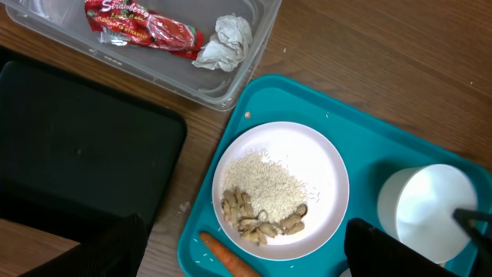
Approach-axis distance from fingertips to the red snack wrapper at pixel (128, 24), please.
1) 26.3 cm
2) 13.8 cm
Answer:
1
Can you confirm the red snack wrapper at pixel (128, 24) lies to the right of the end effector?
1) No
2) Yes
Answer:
1
